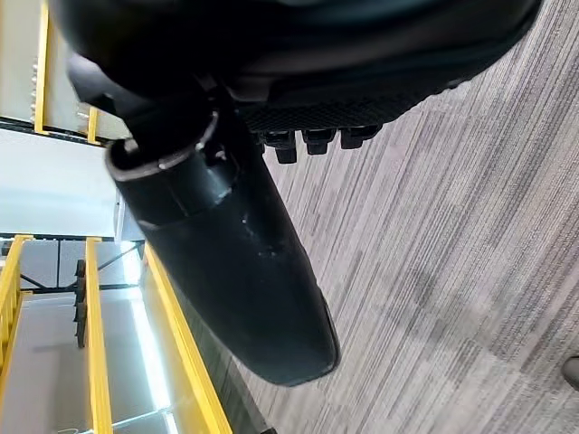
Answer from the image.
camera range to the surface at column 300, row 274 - 8.2 cm
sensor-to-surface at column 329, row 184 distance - 89.1 cm
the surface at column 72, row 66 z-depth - 5.1 cm
